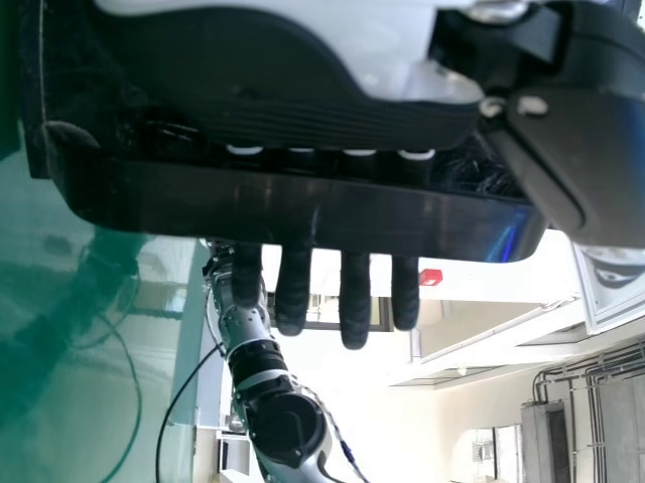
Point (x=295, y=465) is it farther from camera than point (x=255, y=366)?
no
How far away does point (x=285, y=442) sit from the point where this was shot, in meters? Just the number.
0.295
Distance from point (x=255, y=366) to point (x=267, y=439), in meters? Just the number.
0.082
